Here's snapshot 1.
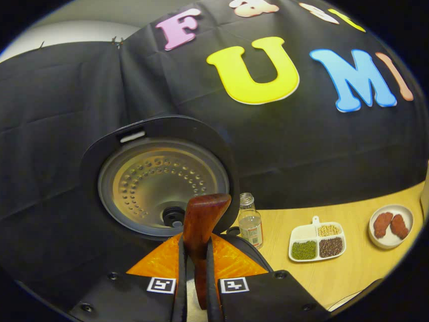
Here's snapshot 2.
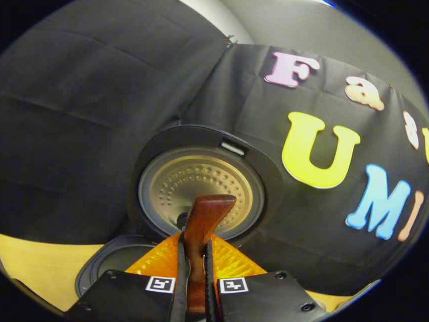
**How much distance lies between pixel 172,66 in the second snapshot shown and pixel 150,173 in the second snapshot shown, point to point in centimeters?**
77.4 cm

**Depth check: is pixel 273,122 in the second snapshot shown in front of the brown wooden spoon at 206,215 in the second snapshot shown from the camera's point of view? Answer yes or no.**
no

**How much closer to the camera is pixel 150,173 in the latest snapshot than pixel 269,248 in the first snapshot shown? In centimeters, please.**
20.2 cm

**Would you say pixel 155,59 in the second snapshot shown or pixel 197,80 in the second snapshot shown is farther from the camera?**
pixel 197,80 in the second snapshot shown

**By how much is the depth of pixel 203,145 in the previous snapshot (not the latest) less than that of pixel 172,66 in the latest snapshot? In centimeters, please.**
50.1 cm

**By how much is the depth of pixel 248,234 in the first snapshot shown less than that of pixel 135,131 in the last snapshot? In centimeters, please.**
26.4 cm

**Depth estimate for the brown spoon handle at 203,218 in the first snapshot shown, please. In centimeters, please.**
9.9 cm

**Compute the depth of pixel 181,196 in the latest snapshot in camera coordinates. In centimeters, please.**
20.4 cm

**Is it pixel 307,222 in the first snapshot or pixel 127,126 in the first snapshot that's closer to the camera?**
pixel 127,126 in the first snapshot

